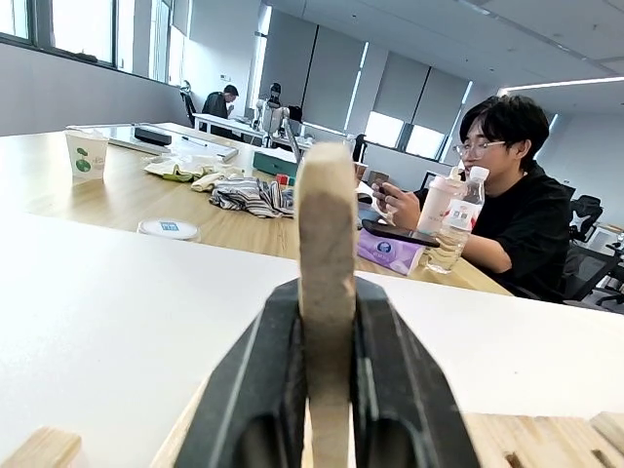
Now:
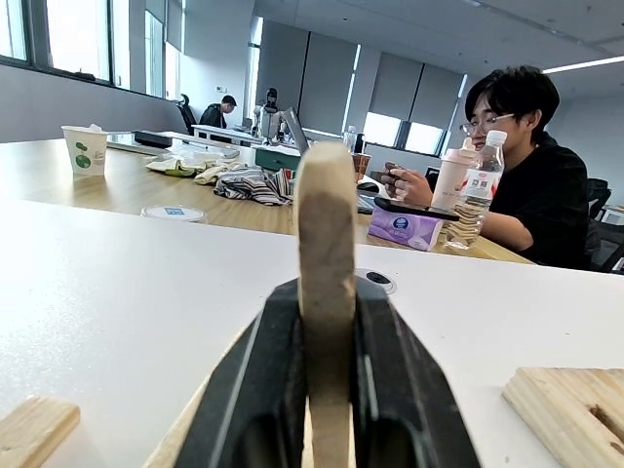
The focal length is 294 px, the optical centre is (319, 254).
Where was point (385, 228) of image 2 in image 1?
[370, 250]
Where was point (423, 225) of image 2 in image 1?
[405, 251]
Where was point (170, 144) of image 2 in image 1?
[169, 142]
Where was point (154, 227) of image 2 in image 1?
[149, 247]
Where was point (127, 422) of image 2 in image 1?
[119, 451]
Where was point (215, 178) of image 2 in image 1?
[212, 186]
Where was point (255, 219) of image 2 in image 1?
[247, 235]
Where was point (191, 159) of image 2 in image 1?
[189, 163]
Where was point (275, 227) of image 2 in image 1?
[265, 244]
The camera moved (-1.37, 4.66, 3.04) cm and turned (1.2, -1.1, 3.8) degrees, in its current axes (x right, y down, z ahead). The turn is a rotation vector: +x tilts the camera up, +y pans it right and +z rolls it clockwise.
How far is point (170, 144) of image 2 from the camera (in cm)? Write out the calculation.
Same point in image 1: (169, 142)
Lens distortion: small
With the camera's turn undone = (169, 142) rotated by (-1.2, 1.1, -3.8) degrees = (170, 160)
Parallax in y = 160 - 144 = 16 px
Pixels from centre = 160 - 254 = -94 px
Depth = (focal length * move down - pixels from centre * move ahead) / parallax = (294 * 4.66 - (-94) * 3.04) / 16 = (1370.04 - (-285.76)) / 16 = 1655.8 / 16 = 103.5 cm
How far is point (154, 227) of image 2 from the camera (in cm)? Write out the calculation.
Same point in image 1: (149, 247)
Lens distortion: small
With the camera's turn undone = (149, 247) rotated by (-1.2, 1.1, -3.8) degrees = (157, 264)
Parallax in y = 264 - 227 = 37 px
Pixels from centre = 264 - 254 = 10 px
Depth = (focal length * move down - pixels from centre * move ahead) / parallax = (294 * 4.66 - 10 * 3.04) / 37 = (1370.04 - 30.4) / 37 = 1339.64 / 37 = 36.2 cm
